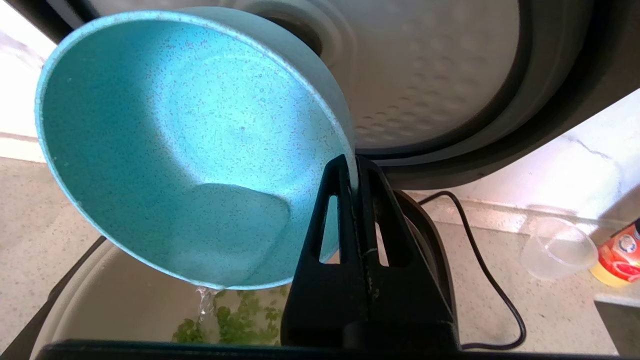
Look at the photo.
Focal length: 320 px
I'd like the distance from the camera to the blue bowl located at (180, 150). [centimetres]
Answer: 17.4 centimetres
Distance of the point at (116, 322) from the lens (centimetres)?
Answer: 23.8 centimetres
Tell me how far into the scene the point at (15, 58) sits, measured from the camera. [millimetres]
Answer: 387 millimetres
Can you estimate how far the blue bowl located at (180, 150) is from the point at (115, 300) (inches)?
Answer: 5.7 inches
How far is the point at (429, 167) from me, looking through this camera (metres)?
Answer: 0.243 metres
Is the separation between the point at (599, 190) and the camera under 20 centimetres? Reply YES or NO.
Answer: NO
